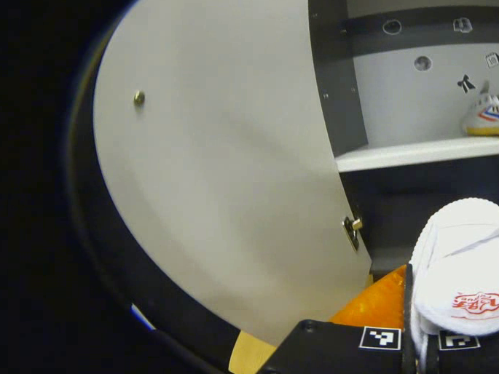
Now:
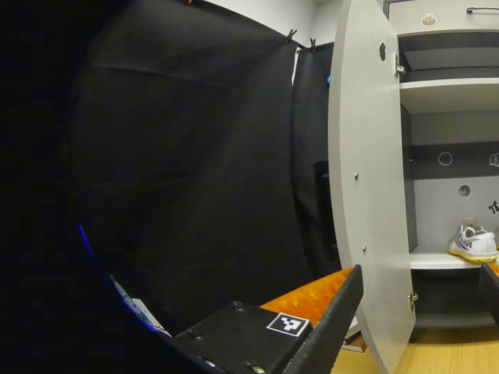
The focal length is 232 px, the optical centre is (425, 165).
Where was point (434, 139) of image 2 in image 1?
[376, 8]
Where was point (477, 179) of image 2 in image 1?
[438, 48]
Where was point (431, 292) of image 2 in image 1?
[394, 208]
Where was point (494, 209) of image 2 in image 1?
[465, 87]
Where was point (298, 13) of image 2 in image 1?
out of view
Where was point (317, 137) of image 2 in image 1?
hidden
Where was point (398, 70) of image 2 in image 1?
out of view
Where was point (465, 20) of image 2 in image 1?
out of view
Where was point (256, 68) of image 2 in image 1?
out of view
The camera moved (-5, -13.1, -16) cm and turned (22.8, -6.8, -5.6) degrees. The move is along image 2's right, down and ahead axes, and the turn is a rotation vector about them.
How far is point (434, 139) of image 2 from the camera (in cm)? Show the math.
Same point in image 1: (376, 8)
Lens distortion: too large to triangulate
Depth by eye ≈ 69.8 cm
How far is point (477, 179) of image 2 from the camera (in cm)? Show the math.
Same point in image 1: (438, 48)
Lens distortion: too large to triangulate
Depth by eye ≈ 68.6 cm
